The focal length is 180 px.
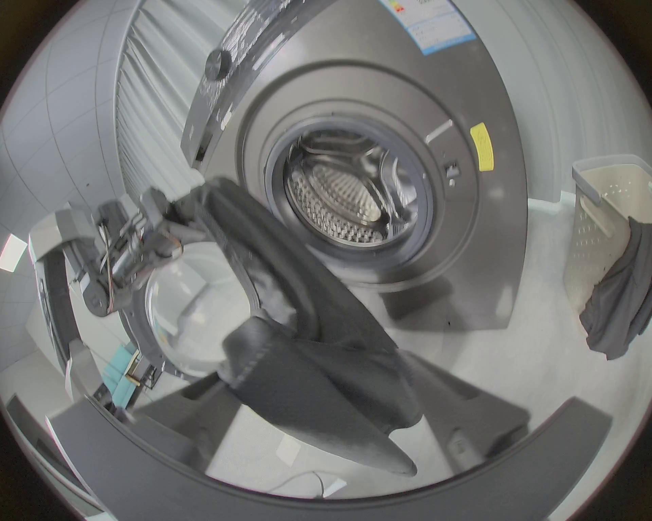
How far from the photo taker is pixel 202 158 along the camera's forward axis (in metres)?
0.337

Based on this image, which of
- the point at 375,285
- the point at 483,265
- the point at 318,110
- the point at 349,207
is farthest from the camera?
the point at 349,207

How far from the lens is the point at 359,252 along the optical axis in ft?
1.470

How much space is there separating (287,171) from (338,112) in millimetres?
199

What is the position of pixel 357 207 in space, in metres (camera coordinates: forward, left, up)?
(0.610, -0.111, 0.190)

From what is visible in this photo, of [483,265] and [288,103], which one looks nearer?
[288,103]

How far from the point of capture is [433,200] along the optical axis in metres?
0.221

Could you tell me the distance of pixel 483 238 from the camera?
0.700ft

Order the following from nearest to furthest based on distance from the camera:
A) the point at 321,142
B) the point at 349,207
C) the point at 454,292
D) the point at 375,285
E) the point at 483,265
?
1. the point at 483,265
2. the point at 454,292
3. the point at 375,285
4. the point at 321,142
5. the point at 349,207

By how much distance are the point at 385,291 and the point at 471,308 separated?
20.8 centimetres

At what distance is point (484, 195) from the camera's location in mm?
174

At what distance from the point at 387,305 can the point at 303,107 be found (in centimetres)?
46.7

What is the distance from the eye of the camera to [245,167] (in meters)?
0.325

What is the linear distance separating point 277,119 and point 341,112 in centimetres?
10.8

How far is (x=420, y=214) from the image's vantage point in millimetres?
244

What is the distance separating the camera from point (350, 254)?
44.8 cm

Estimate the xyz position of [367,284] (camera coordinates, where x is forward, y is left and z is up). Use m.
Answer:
(0.427, -0.102, -0.059)

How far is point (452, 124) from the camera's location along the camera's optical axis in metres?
0.141

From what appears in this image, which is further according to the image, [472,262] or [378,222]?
[378,222]

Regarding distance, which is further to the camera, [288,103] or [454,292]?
[454,292]

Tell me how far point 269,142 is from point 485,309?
55.7 cm

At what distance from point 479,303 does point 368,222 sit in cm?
43.6

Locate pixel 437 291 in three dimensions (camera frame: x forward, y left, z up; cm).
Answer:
(33.5, -23.8, -6.7)
